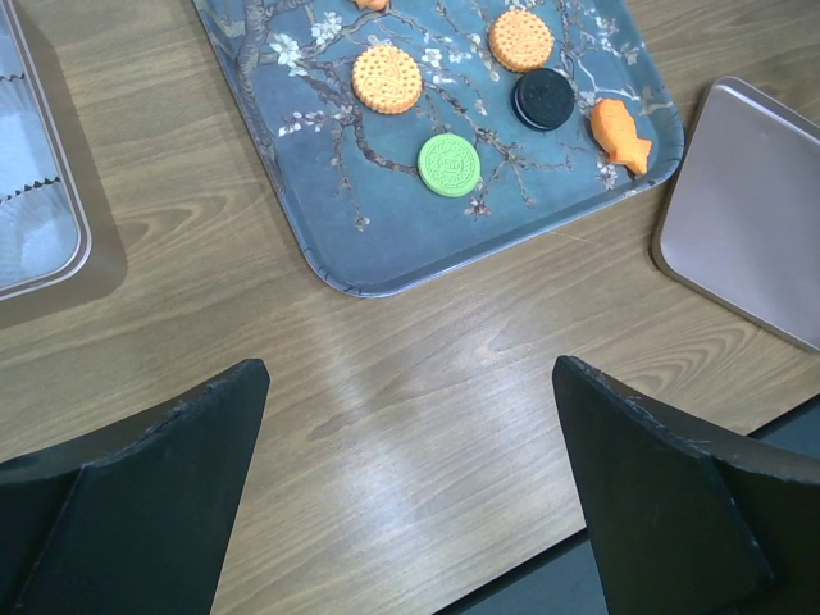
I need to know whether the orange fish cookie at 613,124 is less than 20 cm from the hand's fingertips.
no
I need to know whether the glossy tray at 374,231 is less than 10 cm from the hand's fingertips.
no
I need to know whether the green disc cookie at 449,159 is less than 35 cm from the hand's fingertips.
yes
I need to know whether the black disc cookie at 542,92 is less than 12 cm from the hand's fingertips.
no
